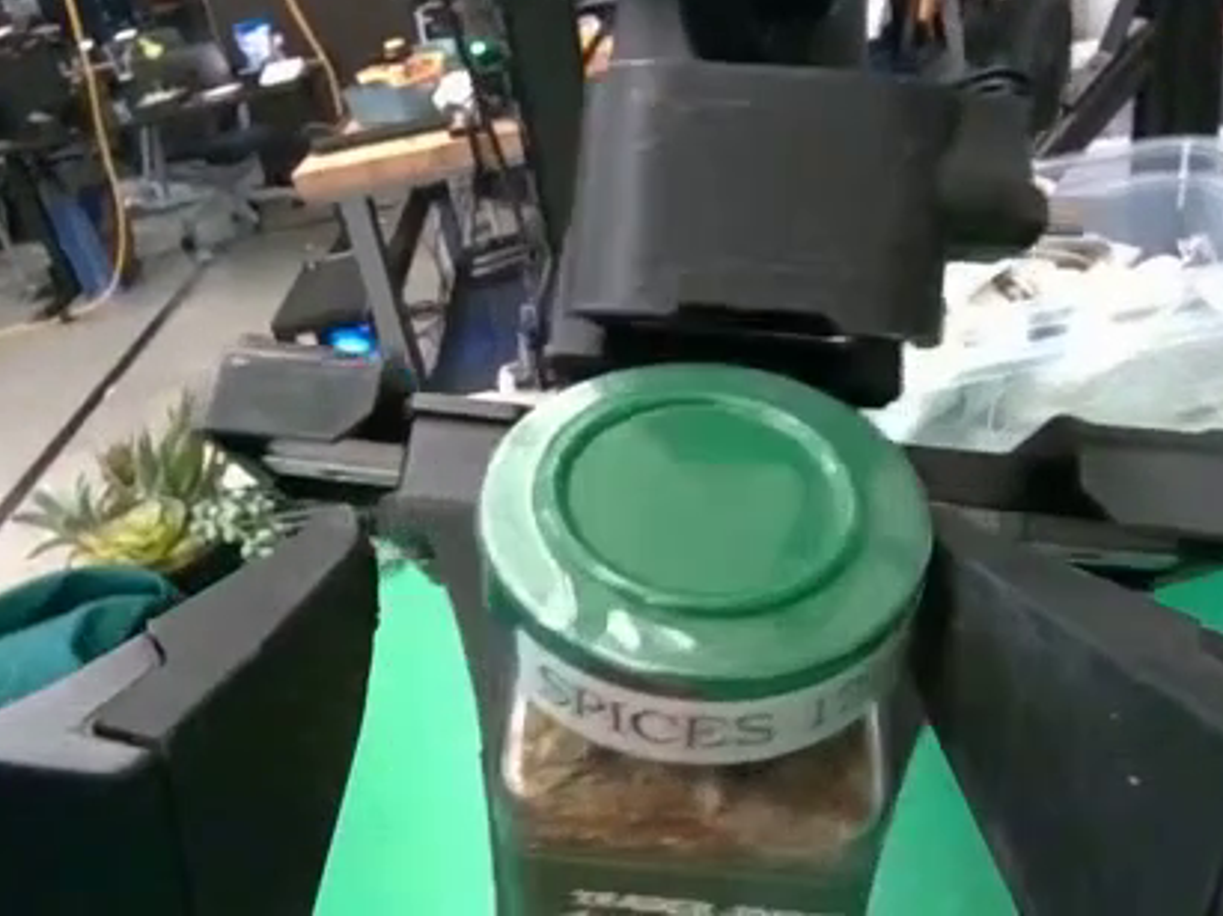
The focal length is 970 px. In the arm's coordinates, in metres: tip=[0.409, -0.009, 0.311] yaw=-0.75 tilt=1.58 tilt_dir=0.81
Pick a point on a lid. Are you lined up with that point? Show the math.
Lid: at (703, 518)
Where the gripper would land if lowered vertically: (632, 559)
Error right in the image ≈ 0.009 m
Error up in the image ≈ -0.011 m, after correcting for the viewing angle (in raw pixels, the point is above the landing spot)
Image right, in the arm's axes = (cos(yaw), sin(yaw)) = (cos(-0.75), sin(-0.75)) = (0.732, -0.682)
Image up, in the arm's axes = (-sin(yaw), cos(yaw)) = (0.682, 0.732)
Move = error right × image right + error up × image up = 0.009 × (0.732, -0.682) + (-0.011) × (0.682, 0.732) = (-0.001, -0.014) m
Goal = tip + move = (0.409, -0.009) + (-0.001, -0.014) = (0.408, -0.023) m
Length of the move = √((-0.001)² + (-0.014)²) = 0.014 m
Lined up (within 0.02 m)? 0.014 < 0.02, so yes
